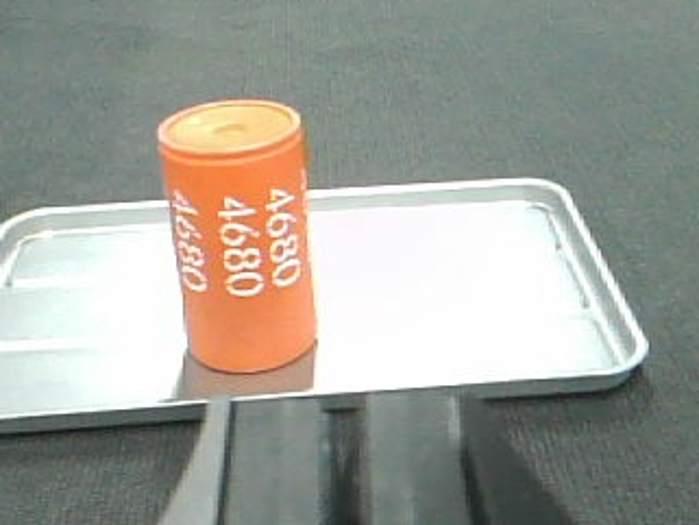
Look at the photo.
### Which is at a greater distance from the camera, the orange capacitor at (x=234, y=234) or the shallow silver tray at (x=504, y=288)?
the shallow silver tray

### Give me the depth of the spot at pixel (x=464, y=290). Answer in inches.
roughly 15.7 in

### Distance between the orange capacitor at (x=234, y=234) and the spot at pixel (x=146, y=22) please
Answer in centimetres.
roughly 41.4 cm

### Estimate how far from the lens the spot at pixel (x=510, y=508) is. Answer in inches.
roughly 3.6 in

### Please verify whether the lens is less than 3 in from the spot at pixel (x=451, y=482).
no

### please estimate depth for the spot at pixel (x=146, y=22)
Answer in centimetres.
roughly 71.3 cm

